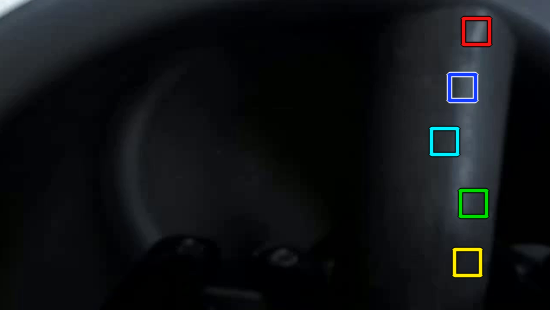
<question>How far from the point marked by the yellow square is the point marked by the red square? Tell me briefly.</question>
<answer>approx 1.7 in</answer>
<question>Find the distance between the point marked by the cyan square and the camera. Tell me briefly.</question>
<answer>Approximately 4.7 in.</answer>
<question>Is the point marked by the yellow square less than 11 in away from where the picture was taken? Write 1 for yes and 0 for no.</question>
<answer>1</answer>
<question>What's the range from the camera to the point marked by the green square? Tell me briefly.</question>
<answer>Approximately 4.8 in.</answer>
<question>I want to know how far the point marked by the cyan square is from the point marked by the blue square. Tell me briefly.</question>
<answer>Around 0.4 in.</answer>
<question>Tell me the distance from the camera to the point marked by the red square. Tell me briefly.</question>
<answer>Depth: 4.6 in.</answer>
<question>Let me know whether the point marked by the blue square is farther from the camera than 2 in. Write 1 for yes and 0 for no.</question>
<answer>1</answer>
